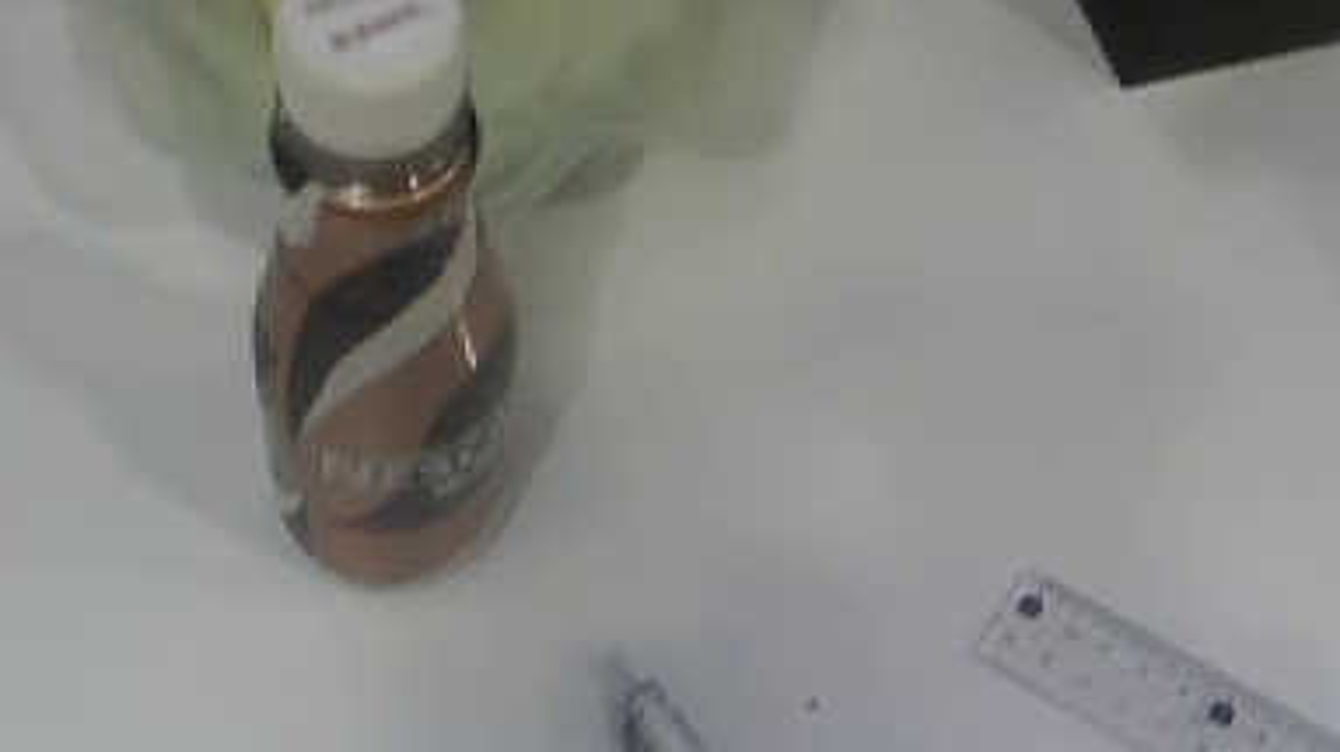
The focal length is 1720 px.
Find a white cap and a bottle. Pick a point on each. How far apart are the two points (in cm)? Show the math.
White cap: at (372, 54), depth ≈ 27.8 cm
Bottle: at (386, 316), depth ≈ 32.6 cm
Offset across the image ≈ 3.4 cm
Depth offset = 32.6 - 27.8 = 4.8 cm
Straight-line distance = sqrt(offset across the image^2 + depth offset^2) = sqrt(3.4^2 + 4.8^2) = 5.9 cm
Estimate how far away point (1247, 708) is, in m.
0.41
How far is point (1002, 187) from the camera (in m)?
0.47
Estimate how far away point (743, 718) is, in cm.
41.0
